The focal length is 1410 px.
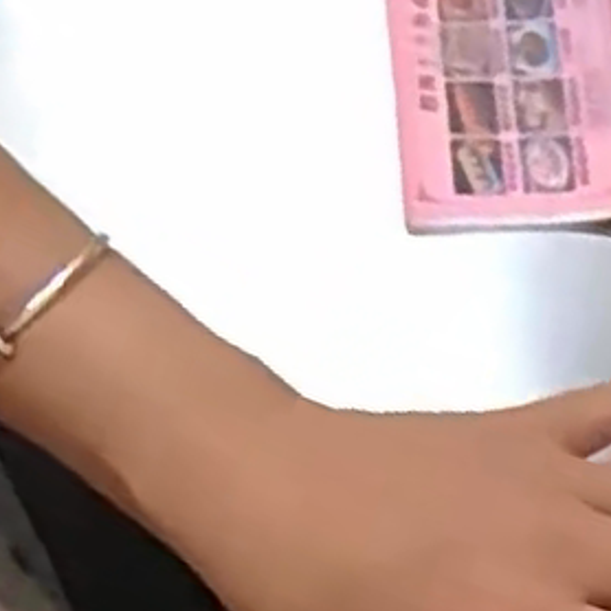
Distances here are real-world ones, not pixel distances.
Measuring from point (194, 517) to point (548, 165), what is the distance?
16.3 cm

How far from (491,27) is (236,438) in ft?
0.573

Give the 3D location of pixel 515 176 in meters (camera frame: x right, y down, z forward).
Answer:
(0.065, -0.040, 0.435)

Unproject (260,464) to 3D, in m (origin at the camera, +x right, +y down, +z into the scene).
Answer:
(-0.011, 0.039, 0.354)

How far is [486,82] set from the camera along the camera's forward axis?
1.466 ft

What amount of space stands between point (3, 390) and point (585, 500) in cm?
14.9

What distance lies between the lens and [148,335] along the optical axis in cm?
37.1

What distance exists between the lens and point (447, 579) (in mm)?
337

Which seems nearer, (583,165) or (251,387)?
(251,387)

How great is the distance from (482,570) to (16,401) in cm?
12.4

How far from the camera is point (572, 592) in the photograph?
1.105 feet

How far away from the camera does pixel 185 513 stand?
13.86 inches

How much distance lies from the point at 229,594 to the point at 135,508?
32 mm

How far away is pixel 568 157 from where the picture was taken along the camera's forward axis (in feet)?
1.427

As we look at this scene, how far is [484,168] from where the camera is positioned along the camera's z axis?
1.431 feet

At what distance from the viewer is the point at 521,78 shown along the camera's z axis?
44.8 centimetres

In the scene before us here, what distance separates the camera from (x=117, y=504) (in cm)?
36.2

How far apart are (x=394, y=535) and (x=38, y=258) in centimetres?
11.7

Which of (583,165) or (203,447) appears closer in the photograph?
(203,447)

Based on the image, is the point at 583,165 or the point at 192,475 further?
the point at 583,165

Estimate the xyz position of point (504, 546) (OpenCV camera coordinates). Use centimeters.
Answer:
(4.8, 5.7, 34.2)
